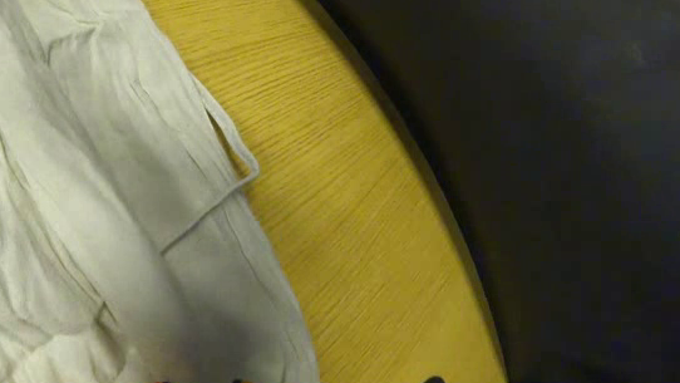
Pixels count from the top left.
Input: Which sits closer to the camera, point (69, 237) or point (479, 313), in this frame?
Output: point (69, 237)
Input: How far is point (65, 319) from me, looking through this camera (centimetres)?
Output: 11.9
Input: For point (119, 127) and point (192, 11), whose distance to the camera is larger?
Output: point (192, 11)
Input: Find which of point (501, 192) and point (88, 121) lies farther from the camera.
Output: point (501, 192)
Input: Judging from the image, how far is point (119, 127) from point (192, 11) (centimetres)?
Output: 11.9
